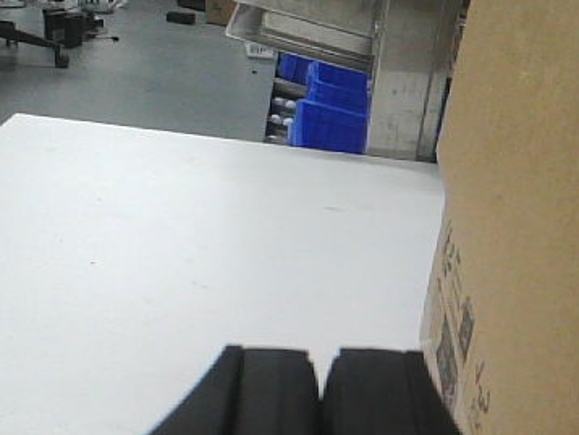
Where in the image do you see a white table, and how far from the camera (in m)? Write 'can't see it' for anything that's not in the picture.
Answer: (x=99, y=287), 0.481 m
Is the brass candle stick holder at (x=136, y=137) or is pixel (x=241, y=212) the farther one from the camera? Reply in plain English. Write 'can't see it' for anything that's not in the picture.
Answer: can't see it
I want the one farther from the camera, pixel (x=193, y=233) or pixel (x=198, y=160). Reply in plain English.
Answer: Looking at pixel (x=193, y=233) and pixel (x=198, y=160), the one further back is pixel (x=198, y=160).
